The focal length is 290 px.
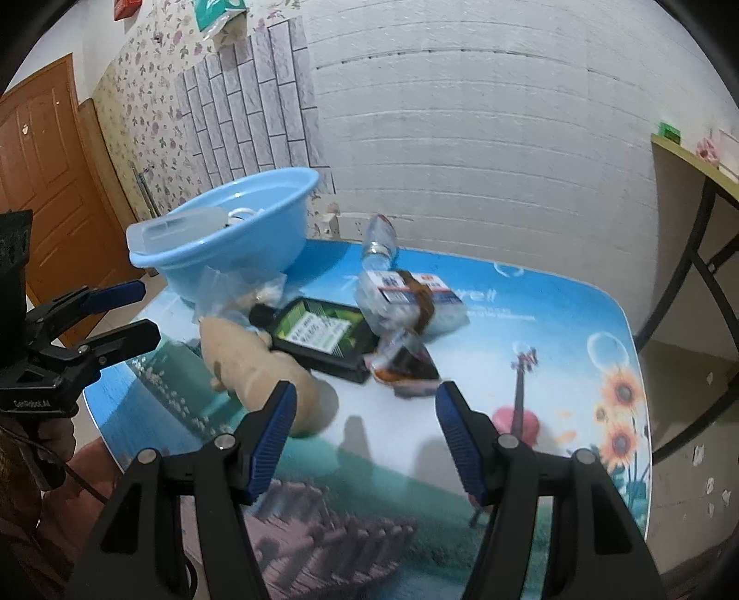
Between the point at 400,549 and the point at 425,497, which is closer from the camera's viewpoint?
the point at 400,549

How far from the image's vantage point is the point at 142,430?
6.94 inches

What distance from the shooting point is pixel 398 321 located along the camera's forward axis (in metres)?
0.19

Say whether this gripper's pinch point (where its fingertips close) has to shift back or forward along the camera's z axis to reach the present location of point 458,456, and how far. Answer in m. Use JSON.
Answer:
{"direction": "back", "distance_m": 0.046}

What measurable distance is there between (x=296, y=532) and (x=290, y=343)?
0.436 ft

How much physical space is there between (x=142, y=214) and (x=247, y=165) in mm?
1158

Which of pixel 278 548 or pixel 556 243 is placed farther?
pixel 556 243

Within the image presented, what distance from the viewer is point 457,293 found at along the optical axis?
0.26 meters

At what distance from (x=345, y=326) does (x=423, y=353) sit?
66 mm

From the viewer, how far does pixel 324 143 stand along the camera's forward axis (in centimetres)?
70.0

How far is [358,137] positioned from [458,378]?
2.289ft

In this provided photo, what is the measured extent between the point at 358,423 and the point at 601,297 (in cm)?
27.5

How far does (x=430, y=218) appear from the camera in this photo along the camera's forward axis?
748 millimetres

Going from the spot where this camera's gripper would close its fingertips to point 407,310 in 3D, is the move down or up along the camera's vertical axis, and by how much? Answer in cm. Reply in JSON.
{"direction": "up", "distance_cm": 3.7}

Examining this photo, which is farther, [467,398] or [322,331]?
[322,331]

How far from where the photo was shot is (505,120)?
0.48 m

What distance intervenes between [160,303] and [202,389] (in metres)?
0.21

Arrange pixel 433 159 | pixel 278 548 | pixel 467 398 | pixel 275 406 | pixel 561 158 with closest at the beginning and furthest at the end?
pixel 275 406
pixel 278 548
pixel 467 398
pixel 561 158
pixel 433 159

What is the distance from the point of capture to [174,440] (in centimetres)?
17.1

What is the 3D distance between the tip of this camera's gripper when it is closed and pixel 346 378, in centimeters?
7.1

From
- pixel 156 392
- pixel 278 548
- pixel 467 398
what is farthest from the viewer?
pixel 156 392

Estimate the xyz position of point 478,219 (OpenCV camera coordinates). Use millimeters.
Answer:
(301, -247, 690)

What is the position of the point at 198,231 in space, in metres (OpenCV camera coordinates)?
(-0.174, -0.083, 0.250)

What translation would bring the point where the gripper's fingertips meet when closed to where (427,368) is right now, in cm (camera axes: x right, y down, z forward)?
(3.7, -0.1, 4.5)

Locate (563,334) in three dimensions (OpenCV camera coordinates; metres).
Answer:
(0.171, 0.020, 0.203)

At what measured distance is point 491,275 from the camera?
27.3 centimetres

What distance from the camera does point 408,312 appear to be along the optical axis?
0.621ft
